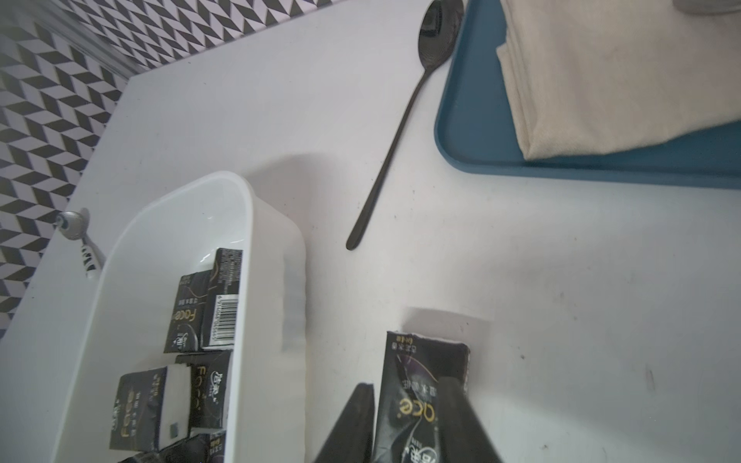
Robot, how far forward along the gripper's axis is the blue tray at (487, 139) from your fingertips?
12.4 cm
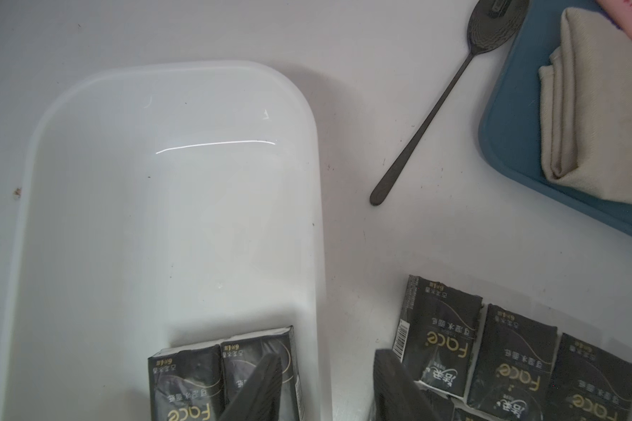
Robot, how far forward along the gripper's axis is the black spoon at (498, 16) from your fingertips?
19.0 cm
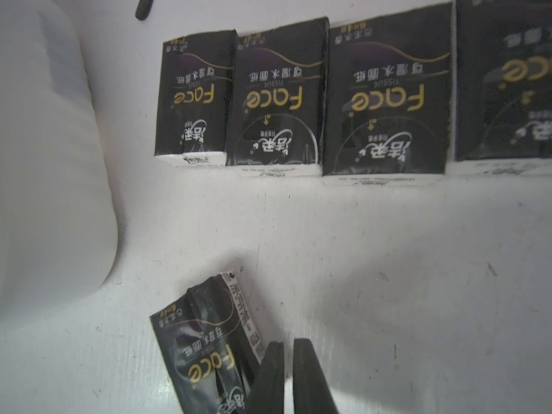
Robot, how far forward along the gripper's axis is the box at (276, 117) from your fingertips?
5.0 cm
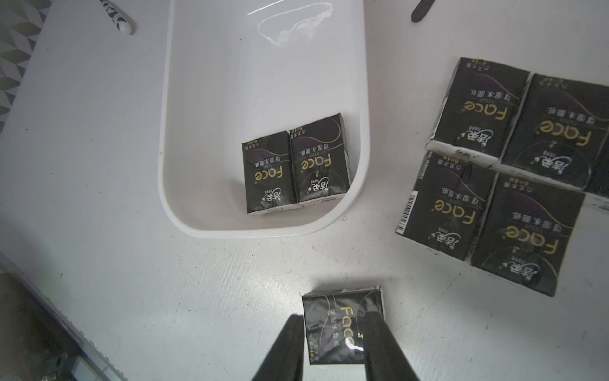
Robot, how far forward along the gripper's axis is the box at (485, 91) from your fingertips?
10.1 cm
